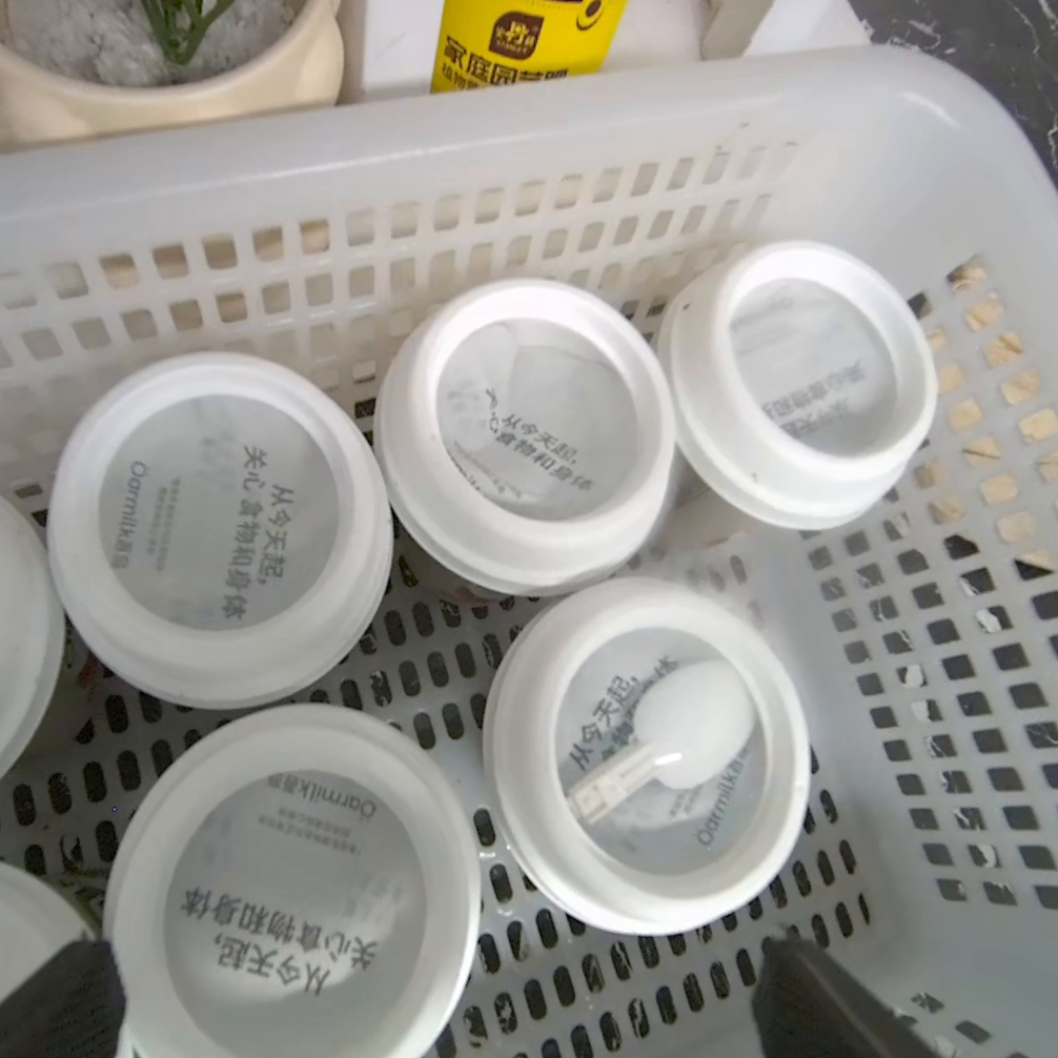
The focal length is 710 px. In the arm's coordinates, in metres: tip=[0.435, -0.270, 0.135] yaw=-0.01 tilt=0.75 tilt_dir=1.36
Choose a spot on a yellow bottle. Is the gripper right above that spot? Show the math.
Yellow bottle: at (533, 18)
Going straight down, the gripper lands at: (405, 920)
Offset right in the image: about 0.038 m
Offset up in the image: about 0.227 m
Image right, in the arm's axes = (cos(yaw), sin(yaw)) = (cos(-0.01), sin(-0.01)) = (1.000, -0.010)
Image up, in the arm's axes = (-sin(yaw), cos(yaw)) = (0.010, 1.000)
Move = offset right * image right + offset up * image up = 0.038 * (1.000, -0.010) + 0.227 * (0.010, 1.000) = (0.040, 0.227) m
Target = tip + move = (0.435, -0.270) + (0.040, 0.227) = (0.475, -0.043) m
Length of the move = sqrt(0.040^2 + 0.227^2) = 0.230 m
Lined up (within 0.02 m)? 0.230 >= 0.02, so no
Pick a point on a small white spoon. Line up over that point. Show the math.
Small white spoon: at (694, 714)
Going straight down, the gripper lands at: (405, 920)
Offset right in the image: about 0.064 m
Offset up in the image: about 0.038 m
Image right, in the arm's axes = (cos(yaw), sin(yaw)) = (cos(-0.01), sin(-0.01)) = (1.000, -0.010)
Image up, in the arm's axes = (-sin(yaw), cos(yaw)) = (0.010, 1.000)
Move = offset right * image right + offset up * image up = 0.064 * (1.000, -0.010) + 0.038 * (0.010, 1.000) = (0.064, 0.037) m
Target = tip + move = (0.435, -0.270) + (0.064, 0.037) = (0.499, -0.233) m
Length of the move = sqrt(0.064^2 + 0.037^2) = 0.074 m
Lined up before the move (within 0.02 m)? 0.074 >= 0.02, so no
